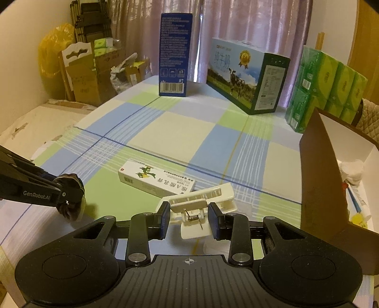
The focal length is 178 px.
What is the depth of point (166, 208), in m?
0.121
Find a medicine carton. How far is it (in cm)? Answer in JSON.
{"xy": [156, 179], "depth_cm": 27.7}
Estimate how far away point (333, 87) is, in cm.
35.1
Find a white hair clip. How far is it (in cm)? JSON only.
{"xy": [200, 201], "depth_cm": 15.0}
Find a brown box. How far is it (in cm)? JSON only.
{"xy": [317, 180], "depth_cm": 24.5}
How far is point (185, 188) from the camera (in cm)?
26.8
